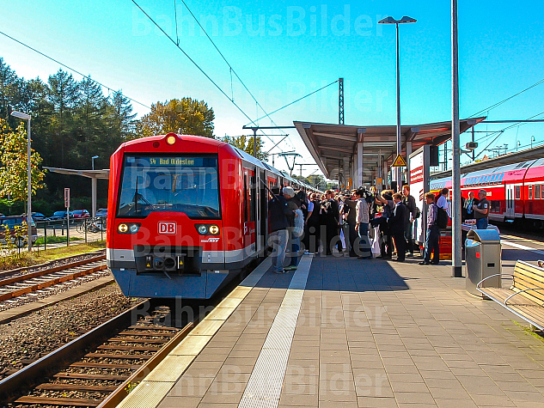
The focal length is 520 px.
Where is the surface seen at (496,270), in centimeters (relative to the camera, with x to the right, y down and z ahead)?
(333, 98, 781)

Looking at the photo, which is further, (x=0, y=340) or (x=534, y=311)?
(x=0, y=340)

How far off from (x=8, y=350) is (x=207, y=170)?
394 centimetres

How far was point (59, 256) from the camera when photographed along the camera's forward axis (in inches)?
693

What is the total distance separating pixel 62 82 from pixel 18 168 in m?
42.5

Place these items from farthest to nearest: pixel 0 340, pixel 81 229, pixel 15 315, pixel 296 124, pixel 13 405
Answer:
pixel 81 229 > pixel 296 124 > pixel 15 315 > pixel 0 340 > pixel 13 405

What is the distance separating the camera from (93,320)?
27.1 ft

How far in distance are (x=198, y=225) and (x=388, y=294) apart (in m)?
3.23

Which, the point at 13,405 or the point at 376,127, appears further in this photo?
the point at 376,127

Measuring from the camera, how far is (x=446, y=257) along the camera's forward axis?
1234cm

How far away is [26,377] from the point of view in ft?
17.9

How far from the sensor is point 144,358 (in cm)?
633

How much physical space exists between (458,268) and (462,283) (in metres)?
0.79

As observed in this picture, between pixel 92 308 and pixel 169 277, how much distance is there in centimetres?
189

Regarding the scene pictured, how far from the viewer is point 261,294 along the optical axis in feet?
27.5

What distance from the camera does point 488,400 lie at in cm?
405

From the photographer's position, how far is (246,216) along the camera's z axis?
9.60m

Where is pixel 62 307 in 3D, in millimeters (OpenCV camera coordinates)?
(-3797, 1867, 9322)

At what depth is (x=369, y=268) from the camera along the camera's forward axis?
1128 cm

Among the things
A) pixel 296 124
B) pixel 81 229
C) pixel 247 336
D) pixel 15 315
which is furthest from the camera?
pixel 81 229

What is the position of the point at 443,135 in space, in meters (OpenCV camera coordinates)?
(7.61, -3.06, 23.34)

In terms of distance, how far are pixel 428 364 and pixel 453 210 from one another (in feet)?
17.9

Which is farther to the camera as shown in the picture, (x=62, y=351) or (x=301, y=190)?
(x=301, y=190)
